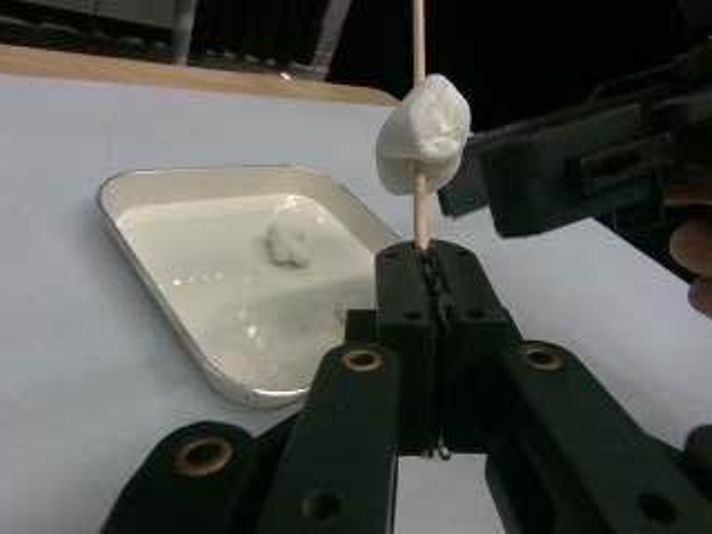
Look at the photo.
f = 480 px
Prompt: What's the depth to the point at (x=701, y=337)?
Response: The camera sees the point at (x=701, y=337) at a depth of 39.5 centimeters.

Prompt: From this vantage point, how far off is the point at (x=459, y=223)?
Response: From the viewpoint of this photo, the point at (x=459, y=223) is 39.0 centimeters away.

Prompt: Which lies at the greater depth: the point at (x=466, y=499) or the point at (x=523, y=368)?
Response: For the point at (x=466, y=499) versus the point at (x=523, y=368), the deeper object is the point at (x=466, y=499).

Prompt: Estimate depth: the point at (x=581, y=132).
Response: Along the camera's viewing axis, the point at (x=581, y=132) is 11.7 centimeters out.

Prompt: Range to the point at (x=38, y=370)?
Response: In camera coordinates, the point at (x=38, y=370) has a depth of 17.1 centimeters.

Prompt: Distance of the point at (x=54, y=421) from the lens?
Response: Relative to the camera, the point at (x=54, y=421) sits at a depth of 16.0 centimeters.

